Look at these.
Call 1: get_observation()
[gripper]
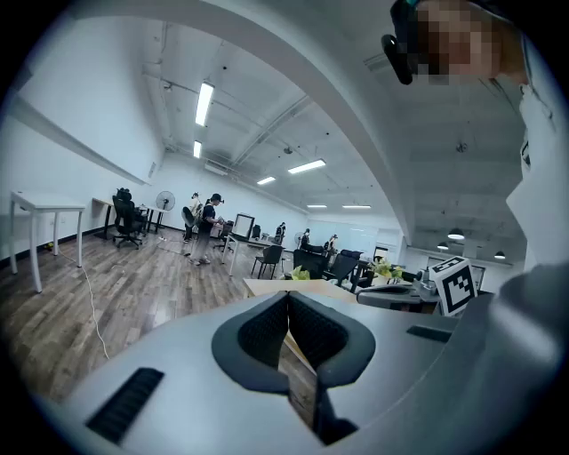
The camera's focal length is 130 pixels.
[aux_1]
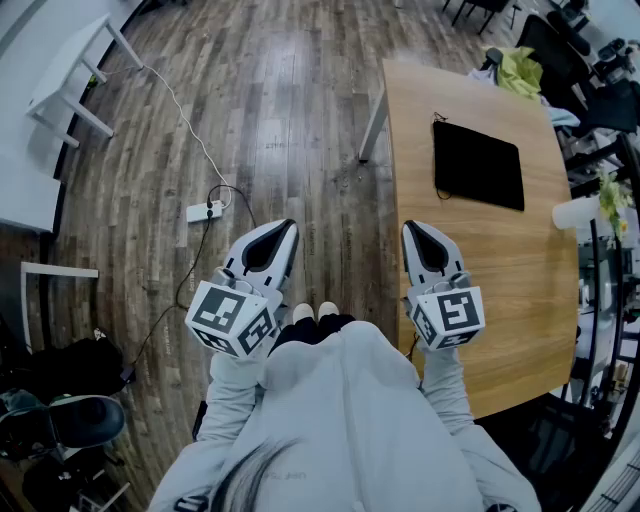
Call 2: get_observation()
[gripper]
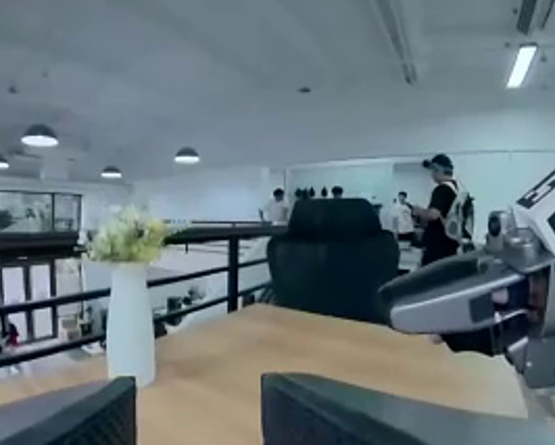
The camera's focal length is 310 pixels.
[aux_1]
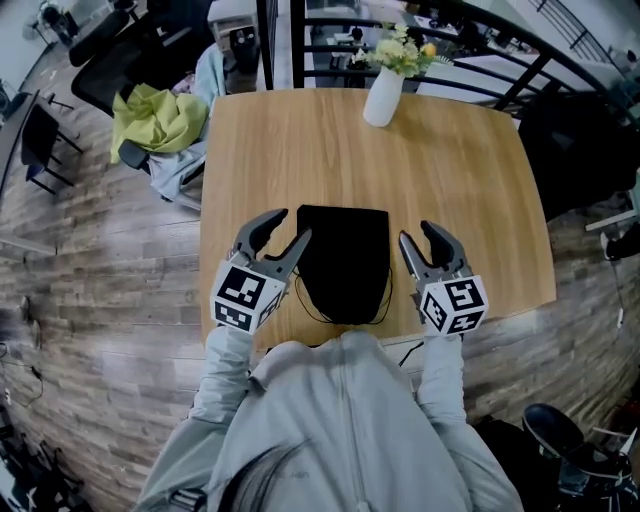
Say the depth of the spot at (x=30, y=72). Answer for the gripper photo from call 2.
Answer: The z-distance from the camera to the spot at (x=30, y=72) is 11.5 ft.
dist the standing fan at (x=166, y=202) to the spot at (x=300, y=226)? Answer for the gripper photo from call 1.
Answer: The distance from the standing fan at (x=166, y=202) to the spot at (x=300, y=226) is 18.6 ft.
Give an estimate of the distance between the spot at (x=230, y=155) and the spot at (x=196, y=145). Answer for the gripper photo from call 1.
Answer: The straight-line distance between the spot at (x=230, y=155) and the spot at (x=196, y=145) is 5.4 ft.
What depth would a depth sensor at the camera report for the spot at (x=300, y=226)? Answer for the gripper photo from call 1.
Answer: In camera coordinates, the spot at (x=300, y=226) has a depth of 21.6 ft.
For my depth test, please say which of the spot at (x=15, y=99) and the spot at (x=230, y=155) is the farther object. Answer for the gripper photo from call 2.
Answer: Comparing the spot at (x=230, y=155) and the spot at (x=15, y=99), the more distant object is the spot at (x=230, y=155).
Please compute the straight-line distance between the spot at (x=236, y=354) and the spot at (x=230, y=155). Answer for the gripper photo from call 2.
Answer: As the crow flies, the spot at (x=236, y=354) to the spot at (x=230, y=155) is 19.0 ft.
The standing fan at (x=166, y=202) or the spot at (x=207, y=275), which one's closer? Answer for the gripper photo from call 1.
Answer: Out of the spot at (x=207, y=275) and the standing fan at (x=166, y=202), closest to the camera is the spot at (x=207, y=275).
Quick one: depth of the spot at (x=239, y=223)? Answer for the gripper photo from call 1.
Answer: The spot at (x=239, y=223) sits 8.6 ft from the camera.
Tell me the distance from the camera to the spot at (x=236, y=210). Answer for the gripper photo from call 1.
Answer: The spot at (x=236, y=210) has a depth from the camera of 17.4 ft.
